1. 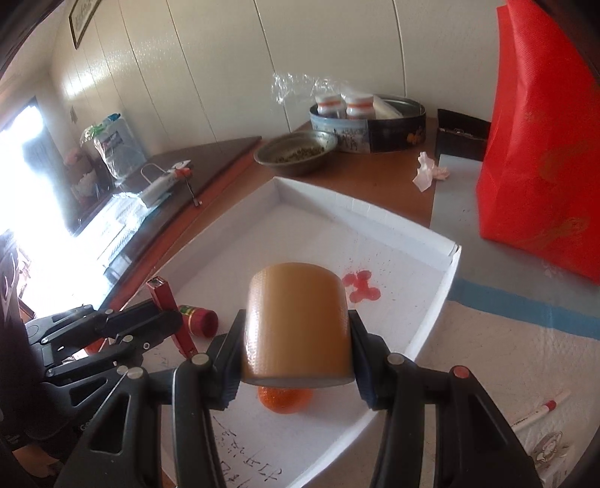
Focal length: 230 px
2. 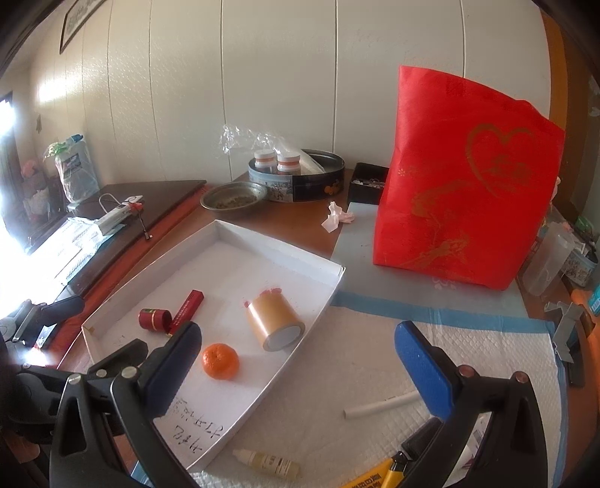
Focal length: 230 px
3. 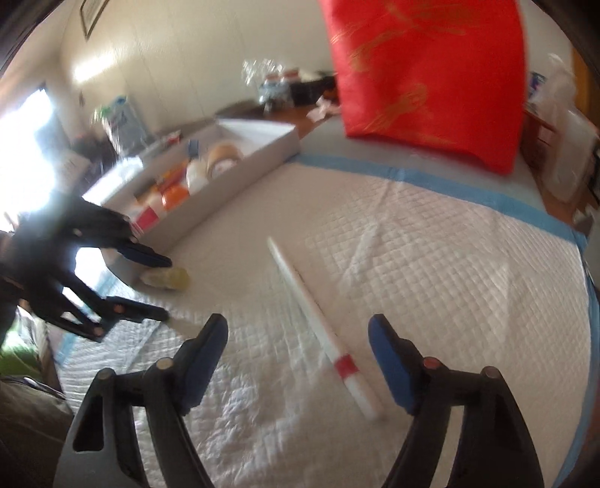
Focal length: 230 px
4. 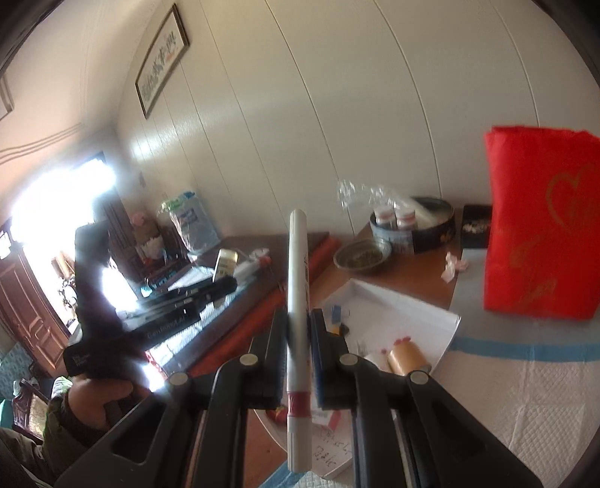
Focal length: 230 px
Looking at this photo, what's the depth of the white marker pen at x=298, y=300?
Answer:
5.0in
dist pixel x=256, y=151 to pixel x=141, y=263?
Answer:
114.7in
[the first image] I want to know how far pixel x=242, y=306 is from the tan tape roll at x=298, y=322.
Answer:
6.3in
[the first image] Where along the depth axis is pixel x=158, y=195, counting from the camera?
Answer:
24.5in
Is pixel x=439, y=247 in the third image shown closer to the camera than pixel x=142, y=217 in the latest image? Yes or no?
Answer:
Yes
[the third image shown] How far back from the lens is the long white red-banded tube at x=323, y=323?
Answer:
6.0in
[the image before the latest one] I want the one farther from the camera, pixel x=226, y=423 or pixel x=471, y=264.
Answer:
Pixel x=471, y=264
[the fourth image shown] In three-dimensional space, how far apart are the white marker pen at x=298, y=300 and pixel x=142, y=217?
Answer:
141.5in
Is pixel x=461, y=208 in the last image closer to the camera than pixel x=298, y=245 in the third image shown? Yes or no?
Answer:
No
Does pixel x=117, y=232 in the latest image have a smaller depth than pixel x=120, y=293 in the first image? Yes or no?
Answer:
No
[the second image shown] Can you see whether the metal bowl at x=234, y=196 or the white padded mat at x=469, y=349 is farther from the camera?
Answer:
The metal bowl
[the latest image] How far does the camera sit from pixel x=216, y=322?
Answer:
27.6in
